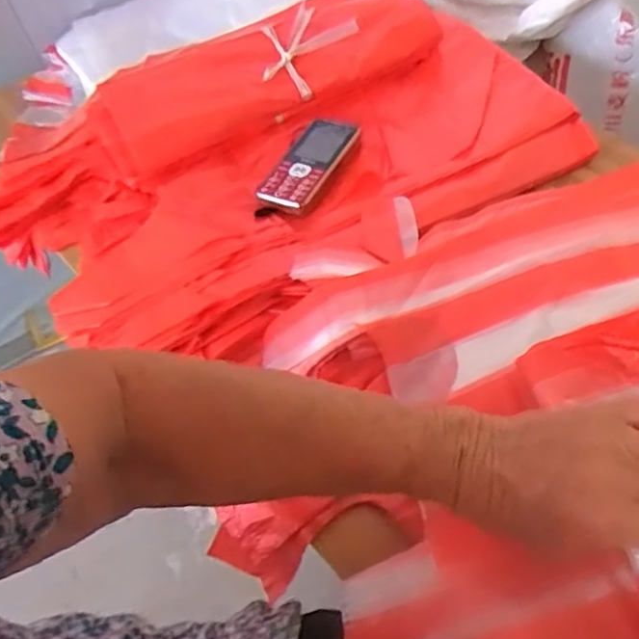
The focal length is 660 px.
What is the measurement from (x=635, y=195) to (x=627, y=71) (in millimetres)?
336

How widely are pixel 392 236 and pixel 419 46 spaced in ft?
0.831

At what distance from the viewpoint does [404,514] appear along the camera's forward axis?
44.2 centimetres

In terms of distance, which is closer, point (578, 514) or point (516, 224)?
point (578, 514)

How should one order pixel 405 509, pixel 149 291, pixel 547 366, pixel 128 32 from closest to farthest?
pixel 547 366 < pixel 405 509 < pixel 149 291 < pixel 128 32

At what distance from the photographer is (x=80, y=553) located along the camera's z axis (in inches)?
35.61

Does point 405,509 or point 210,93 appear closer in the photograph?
point 405,509

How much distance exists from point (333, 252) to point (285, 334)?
3.24 inches

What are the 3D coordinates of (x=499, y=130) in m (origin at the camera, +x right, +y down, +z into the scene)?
(0.178, -0.186, 0.628)

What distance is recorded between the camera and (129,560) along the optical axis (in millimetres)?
901

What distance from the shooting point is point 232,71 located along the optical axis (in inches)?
25.95

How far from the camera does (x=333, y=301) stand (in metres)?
0.503

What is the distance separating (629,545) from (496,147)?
16.04 inches

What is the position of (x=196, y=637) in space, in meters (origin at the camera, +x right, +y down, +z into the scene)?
(-0.081, 0.213, 0.462)

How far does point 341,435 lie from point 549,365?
137mm

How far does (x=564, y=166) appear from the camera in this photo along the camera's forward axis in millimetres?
612

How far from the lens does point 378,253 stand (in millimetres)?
557

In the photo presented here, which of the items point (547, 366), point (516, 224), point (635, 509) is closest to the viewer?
point (635, 509)

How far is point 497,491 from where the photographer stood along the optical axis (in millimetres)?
338

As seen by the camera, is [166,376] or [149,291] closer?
[166,376]

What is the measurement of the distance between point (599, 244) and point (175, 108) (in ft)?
1.343

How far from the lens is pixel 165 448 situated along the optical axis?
338 mm

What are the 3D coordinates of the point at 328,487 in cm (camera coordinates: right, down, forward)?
(0.5, 8.9, 35.5)
